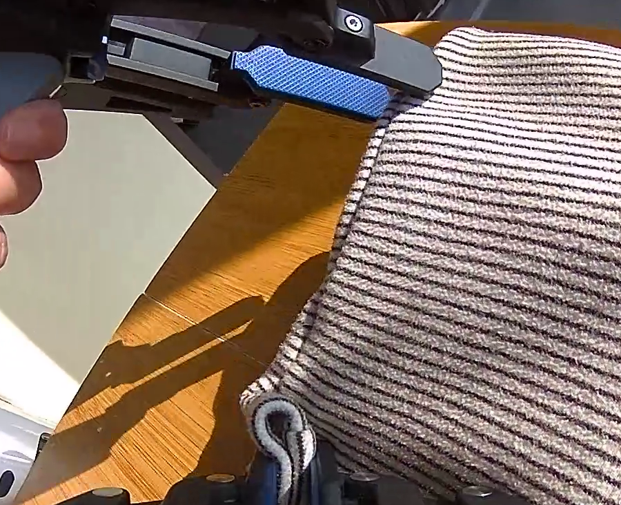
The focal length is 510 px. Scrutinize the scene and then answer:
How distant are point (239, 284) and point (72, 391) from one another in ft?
1.652

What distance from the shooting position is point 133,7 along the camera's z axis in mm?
109

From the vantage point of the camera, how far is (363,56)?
0.416ft

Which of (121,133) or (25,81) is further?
(121,133)

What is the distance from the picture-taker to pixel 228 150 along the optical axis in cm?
130.6

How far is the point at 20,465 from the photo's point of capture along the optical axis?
1.287 ft

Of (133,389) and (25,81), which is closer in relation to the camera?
(25,81)

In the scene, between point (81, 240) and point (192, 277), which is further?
point (81, 240)

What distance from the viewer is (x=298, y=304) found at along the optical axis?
249mm

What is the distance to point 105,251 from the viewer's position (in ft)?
2.170

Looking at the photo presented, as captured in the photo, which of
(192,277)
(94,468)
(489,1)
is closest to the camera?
(94,468)

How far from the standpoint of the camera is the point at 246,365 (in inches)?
9.37

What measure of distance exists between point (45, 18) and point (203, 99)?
0.228 ft

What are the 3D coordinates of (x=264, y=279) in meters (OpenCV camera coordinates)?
(-0.024, 0.014, 0.271)

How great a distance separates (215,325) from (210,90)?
141 mm

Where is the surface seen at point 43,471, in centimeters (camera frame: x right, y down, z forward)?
(-16.8, 13.1, 27.1)

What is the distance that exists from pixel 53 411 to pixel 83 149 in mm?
353

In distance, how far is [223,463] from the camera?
0.687 ft

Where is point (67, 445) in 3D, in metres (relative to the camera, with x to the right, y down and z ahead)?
(-0.146, 0.112, 0.270)

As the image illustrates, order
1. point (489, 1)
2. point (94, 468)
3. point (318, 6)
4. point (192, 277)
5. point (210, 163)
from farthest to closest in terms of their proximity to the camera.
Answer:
point (489, 1)
point (210, 163)
point (192, 277)
point (94, 468)
point (318, 6)

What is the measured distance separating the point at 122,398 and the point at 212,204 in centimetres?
13.9

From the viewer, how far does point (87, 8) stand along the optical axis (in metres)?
0.106

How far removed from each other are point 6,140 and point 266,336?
0.159m
